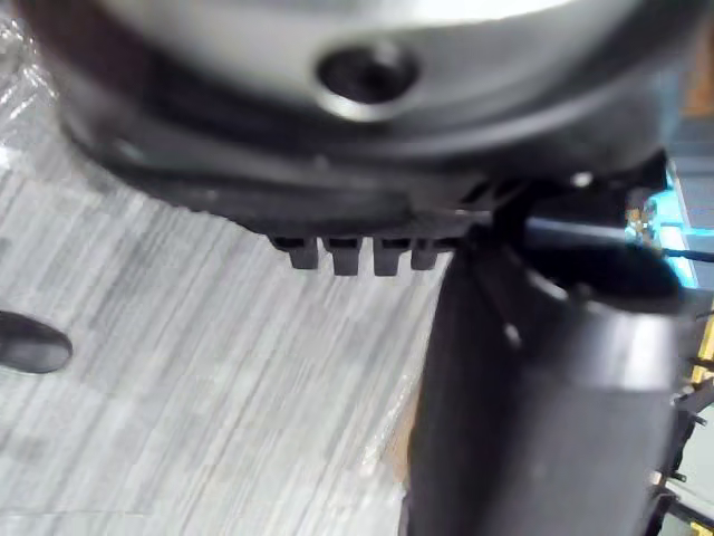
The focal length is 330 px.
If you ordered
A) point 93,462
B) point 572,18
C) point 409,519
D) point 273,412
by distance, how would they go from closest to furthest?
point 572,18
point 409,519
point 93,462
point 273,412

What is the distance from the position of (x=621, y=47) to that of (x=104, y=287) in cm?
72.5

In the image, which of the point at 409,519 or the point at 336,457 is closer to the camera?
the point at 409,519

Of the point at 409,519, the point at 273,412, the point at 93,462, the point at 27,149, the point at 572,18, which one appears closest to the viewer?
the point at 572,18

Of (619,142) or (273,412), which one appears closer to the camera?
(619,142)

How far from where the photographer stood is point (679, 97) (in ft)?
0.142

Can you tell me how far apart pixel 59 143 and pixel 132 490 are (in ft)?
2.158

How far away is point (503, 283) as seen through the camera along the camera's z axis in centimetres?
4.9

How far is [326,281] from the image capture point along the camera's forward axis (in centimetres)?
84.4

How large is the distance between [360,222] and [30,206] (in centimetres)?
67.6

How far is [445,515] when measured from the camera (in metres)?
0.061

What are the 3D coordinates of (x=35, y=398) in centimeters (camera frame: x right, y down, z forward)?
(-56.3, 18.9, 54.6)

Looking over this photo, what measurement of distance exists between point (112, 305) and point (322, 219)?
68.8cm

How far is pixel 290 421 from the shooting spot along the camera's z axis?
0.891 m

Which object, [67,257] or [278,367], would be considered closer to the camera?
[67,257]

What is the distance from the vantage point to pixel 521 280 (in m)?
0.047

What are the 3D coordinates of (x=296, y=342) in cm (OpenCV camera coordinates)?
(-19.1, 14.4, 83.6)

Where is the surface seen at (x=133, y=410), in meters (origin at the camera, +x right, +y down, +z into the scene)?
(-0.461, 0.242, 0.641)

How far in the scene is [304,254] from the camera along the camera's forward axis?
0.389 ft

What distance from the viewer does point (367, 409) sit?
108.8 cm

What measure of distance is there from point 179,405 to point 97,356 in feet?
0.599

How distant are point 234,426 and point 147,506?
0.222m

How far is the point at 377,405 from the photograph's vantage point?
1122 mm
